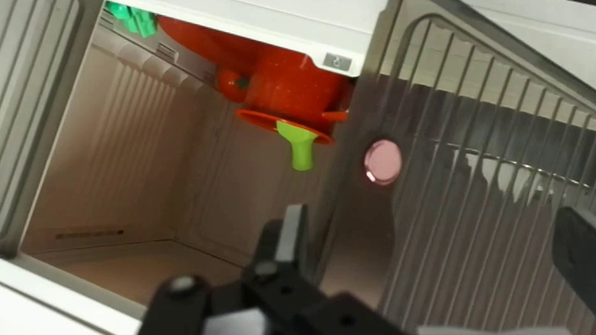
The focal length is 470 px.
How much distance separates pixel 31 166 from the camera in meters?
0.366

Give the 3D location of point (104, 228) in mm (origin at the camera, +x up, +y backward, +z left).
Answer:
(-67, -539, 212)

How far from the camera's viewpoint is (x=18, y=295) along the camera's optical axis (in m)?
0.343

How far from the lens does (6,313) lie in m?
0.347

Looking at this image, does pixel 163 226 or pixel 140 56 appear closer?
pixel 140 56

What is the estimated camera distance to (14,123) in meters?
0.353

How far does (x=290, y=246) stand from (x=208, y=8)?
0.239m

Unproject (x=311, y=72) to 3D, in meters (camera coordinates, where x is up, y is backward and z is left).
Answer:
(0.077, -0.379, -0.012)

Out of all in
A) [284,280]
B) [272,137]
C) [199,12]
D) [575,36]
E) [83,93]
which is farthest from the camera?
[272,137]

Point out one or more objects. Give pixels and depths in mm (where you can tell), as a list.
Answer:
- pink knob (382, 161)
- red pot (294, 85): 378 mm

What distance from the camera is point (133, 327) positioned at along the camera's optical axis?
0.317 m

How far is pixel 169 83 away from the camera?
55.9 cm

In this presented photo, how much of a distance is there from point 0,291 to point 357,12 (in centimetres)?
31.1

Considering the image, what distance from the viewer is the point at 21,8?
1.105 feet

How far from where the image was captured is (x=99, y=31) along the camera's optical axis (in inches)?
17.36

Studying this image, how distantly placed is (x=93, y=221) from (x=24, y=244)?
83 millimetres

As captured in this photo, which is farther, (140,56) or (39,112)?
(140,56)

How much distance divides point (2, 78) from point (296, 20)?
204mm
